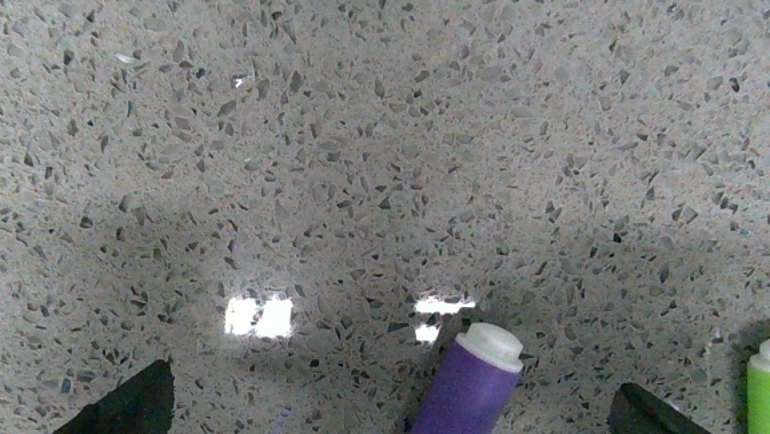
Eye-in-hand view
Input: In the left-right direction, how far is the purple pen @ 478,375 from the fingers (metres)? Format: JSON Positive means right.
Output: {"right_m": 0.019}
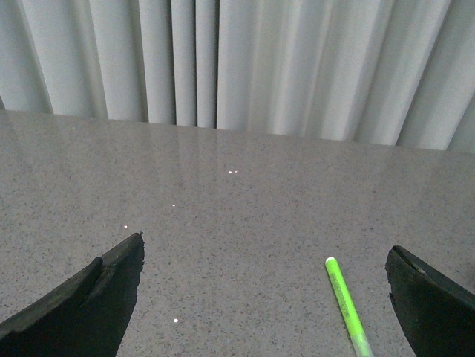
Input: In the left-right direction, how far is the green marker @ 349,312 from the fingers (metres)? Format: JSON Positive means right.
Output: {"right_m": 0.111}
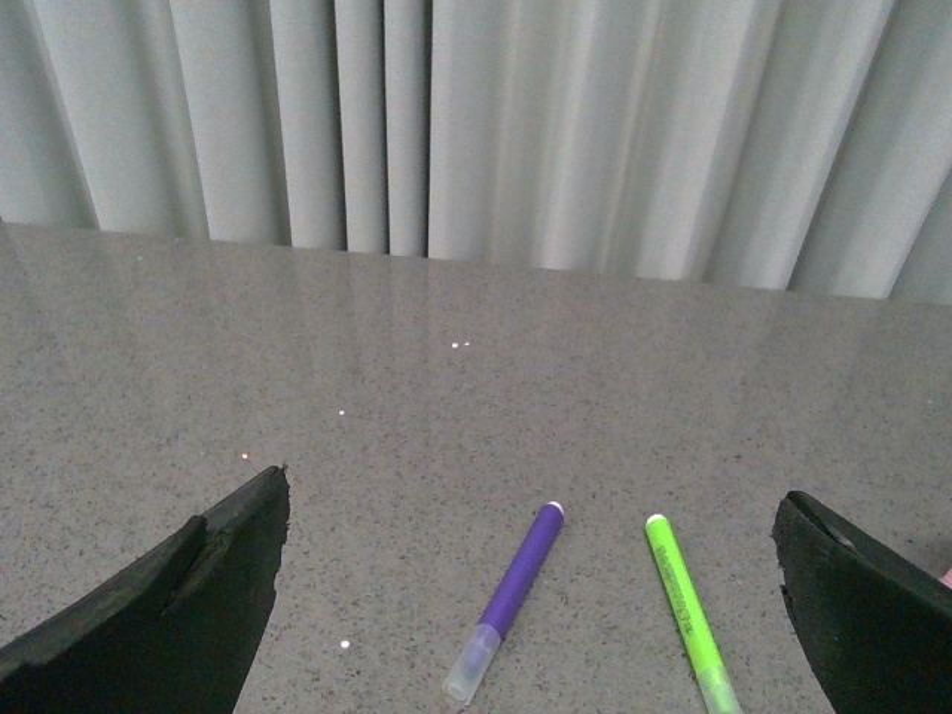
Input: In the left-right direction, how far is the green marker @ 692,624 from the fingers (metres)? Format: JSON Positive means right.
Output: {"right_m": 0.107}
